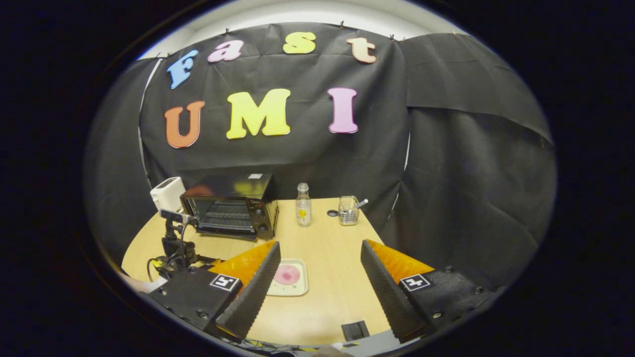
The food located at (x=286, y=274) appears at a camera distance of 36.7 cm.
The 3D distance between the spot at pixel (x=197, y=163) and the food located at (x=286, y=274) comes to 79.0 cm.
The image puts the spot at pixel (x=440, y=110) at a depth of 52.8 cm.
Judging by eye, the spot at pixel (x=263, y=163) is 81.0 cm from the camera.
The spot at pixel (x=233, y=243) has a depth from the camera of 46.4 cm.
